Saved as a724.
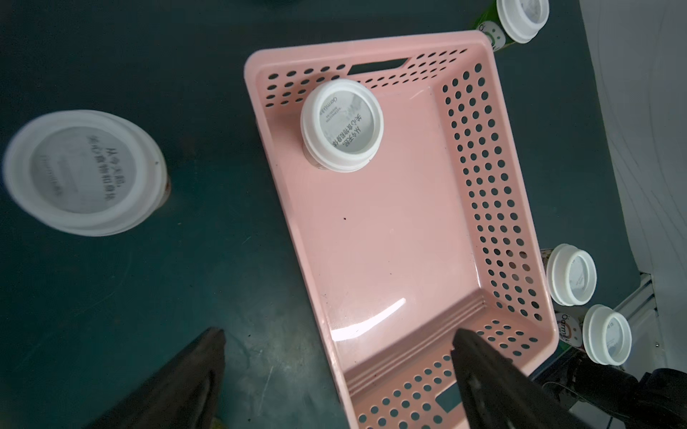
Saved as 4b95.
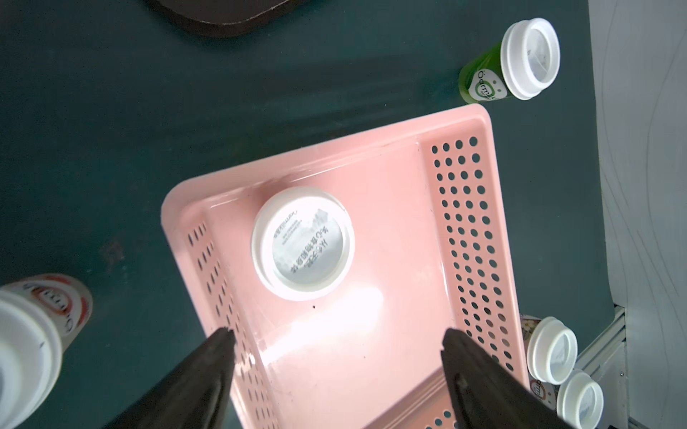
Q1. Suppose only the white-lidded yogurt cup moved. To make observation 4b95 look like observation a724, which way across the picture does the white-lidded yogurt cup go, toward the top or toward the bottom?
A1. toward the top

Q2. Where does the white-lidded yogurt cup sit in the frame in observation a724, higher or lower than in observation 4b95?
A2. higher

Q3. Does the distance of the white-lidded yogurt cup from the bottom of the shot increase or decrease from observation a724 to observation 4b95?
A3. decrease

